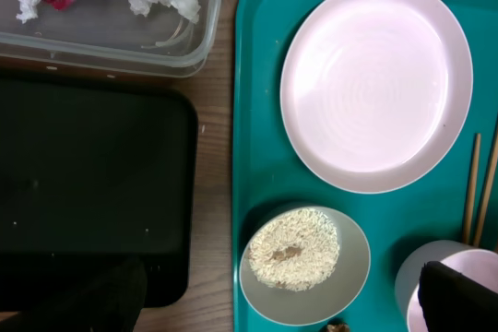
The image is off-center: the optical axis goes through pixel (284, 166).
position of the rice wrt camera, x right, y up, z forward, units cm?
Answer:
(1.0, -7.6, 29.1)
